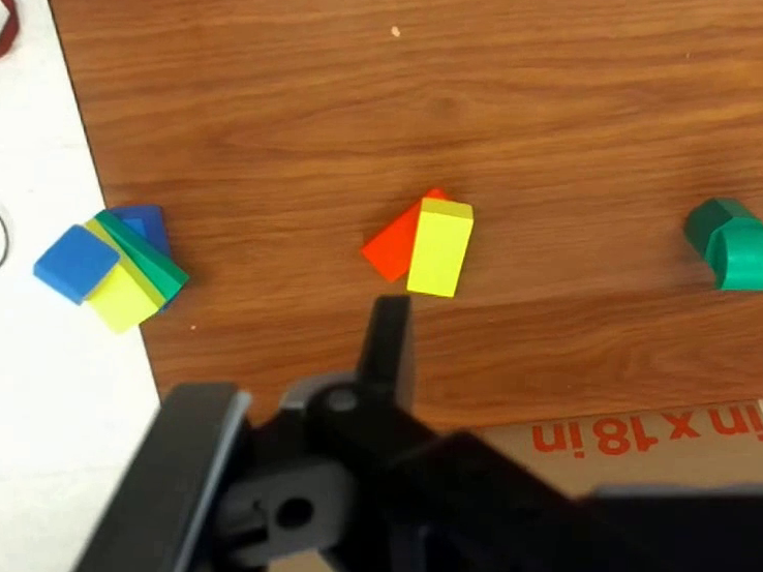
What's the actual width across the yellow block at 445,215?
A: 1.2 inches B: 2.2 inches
A: 1.2 inches
